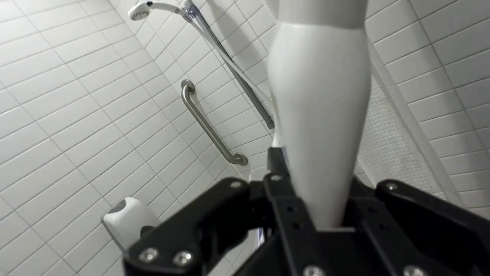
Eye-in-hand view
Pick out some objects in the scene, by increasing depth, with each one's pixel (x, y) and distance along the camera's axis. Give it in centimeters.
- grey shower rail: [192, 10]; 100.8 cm
- white soap dispenser: [126, 222]; 101.6 cm
- metal grab bar: [188, 87]; 131.5 cm

